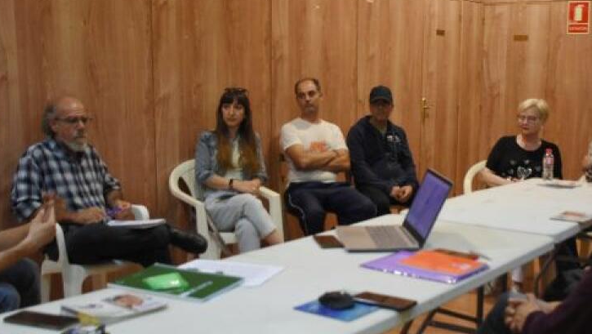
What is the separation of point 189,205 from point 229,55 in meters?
1.01

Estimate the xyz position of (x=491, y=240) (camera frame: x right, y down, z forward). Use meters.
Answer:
(0.73, 0.27, 2.63)

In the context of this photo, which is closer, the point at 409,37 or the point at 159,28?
the point at 159,28

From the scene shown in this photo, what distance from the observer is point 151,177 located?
4275 mm

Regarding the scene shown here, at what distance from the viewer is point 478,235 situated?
2.72m

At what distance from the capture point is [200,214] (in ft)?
13.2

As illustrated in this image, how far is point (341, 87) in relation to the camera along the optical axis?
18.0ft

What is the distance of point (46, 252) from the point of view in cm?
335

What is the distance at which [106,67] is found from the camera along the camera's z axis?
3.98m

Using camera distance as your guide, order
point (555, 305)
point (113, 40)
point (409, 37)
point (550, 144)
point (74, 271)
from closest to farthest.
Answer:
point (555, 305)
point (74, 271)
point (113, 40)
point (550, 144)
point (409, 37)

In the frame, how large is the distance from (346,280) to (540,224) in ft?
3.94

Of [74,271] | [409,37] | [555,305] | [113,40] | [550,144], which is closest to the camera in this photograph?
[555,305]

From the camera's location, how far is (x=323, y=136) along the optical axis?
480cm

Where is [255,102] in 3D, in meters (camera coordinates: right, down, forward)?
(-0.27, -0.43, 4.84)

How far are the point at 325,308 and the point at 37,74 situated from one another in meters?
2.44

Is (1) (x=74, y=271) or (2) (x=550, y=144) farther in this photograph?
(2) (x=550, y=144)

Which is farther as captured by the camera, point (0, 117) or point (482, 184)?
point (482, 184)

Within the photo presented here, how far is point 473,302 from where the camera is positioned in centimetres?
419

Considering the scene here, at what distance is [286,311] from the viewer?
180 cm

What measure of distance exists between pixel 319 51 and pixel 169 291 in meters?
3.58

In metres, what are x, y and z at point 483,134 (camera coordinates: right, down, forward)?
(1.94, -0.34, 7.33)

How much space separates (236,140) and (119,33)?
0.90 meters

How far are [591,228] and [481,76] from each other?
11.4 feet
